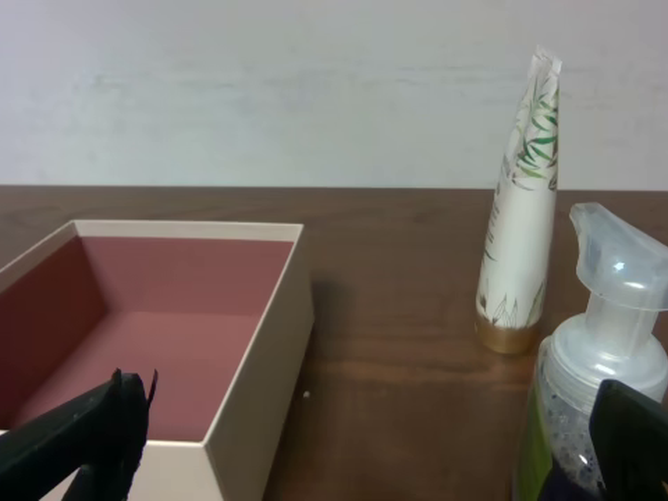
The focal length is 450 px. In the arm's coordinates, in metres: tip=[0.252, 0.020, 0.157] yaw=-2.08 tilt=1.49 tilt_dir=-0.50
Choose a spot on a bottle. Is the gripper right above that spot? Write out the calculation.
Bottle: pixel (601, 347)
Where the gripper would land: below the picture
Offset right in the picture ≈ 0.081 m
Offset up in the picture ≈ 0.059 m
Picture right, in the arm's axes = (cos(yaw), sin(yaw)) = (cos(-2.08), sin(-2.08)) = (-0.487, -0.873)
Picture up, in the arm's axes = (-sin(yaw), cos(yaw)) = (0.873, -0.487)
Move = offset right * picture right + offset up * picture up = 0.081 * (-0.487, -0.873) + 0.059 * (0.873, -0.487) = (0.012, -0.099) m
Target = tip + move = (0.252, 0.020) + (0.012, -0.099) = (0.264, -0.079) m
Distance to move = sqrt(0.012^2 + (-0.099)^2) = 0.100 m
Lined up (within 0.02 m)? 0.100 >= 0.02, so no
